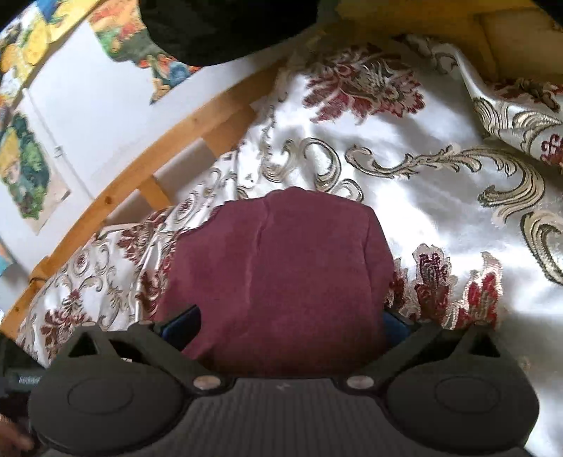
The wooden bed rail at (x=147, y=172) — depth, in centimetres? 51.9 centimetres
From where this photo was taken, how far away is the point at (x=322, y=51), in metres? 0.313 metres
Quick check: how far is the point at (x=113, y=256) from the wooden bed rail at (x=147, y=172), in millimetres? 210 millimetres
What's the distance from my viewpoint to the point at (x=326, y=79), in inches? 11.4 inches
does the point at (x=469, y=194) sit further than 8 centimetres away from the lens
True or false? True
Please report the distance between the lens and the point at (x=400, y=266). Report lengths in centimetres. 13.9 centimetres
